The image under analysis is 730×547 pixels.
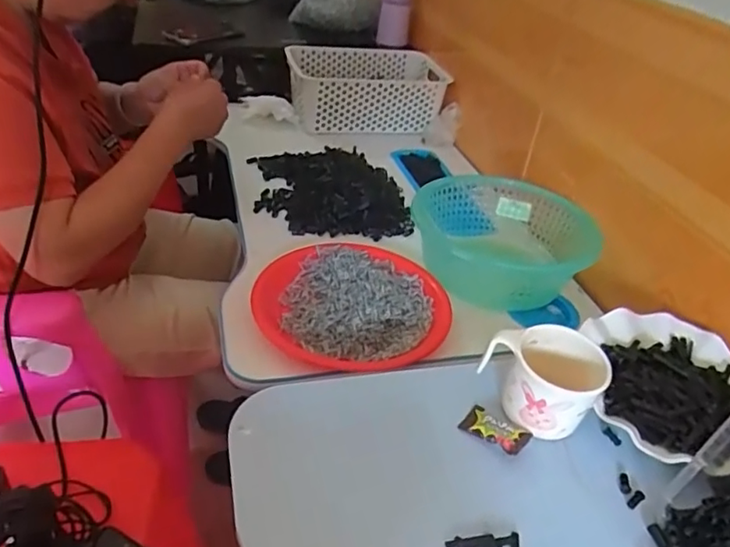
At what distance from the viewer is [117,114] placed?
3.337ft

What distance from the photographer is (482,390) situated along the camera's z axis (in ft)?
1.703

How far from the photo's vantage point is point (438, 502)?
434 mm

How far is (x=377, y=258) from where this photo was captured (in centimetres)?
76.6

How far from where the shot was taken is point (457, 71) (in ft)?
3.597

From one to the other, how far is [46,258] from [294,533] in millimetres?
504

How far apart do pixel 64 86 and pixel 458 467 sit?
878 mm

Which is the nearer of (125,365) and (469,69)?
(125,365)

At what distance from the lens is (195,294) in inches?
37.59

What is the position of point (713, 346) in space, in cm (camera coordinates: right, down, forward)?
(34.7, 7.3, 57.8)

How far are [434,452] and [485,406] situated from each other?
0.239 feet

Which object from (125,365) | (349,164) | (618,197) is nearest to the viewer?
(618,197)

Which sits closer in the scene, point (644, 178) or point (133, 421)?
point (644, 178)

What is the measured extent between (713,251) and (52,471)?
824 millimetres

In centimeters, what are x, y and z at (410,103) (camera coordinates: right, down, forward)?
(8.8, -32.7, 111.5)

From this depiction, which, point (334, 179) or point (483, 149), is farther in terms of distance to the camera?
point (483, 149)

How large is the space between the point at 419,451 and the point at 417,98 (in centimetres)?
80.4

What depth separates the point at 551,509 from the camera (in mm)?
441

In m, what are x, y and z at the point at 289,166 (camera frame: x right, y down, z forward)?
(-0.130, -0.185, 1.000)

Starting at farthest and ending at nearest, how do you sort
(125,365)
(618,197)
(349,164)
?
(349,164) > (125,365) > (618,197)

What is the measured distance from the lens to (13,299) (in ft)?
2.341

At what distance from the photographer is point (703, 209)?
0.624 m

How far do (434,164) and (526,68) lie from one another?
9.71 inches
